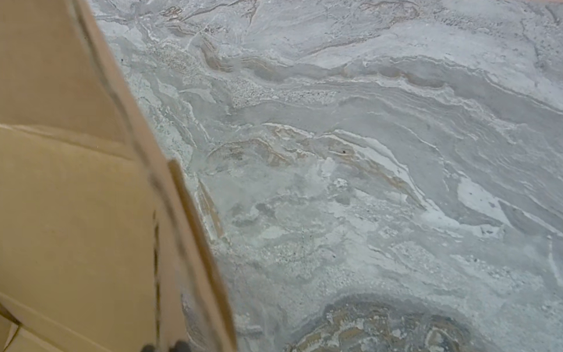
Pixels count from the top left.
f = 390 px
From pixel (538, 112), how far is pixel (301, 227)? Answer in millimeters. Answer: 206
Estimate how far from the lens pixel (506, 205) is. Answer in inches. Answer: 12.7
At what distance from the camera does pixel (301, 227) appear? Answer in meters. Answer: 0.303
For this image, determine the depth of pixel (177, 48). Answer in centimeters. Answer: 39.5
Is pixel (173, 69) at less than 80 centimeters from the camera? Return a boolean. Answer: true
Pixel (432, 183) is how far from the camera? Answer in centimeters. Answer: 32.9
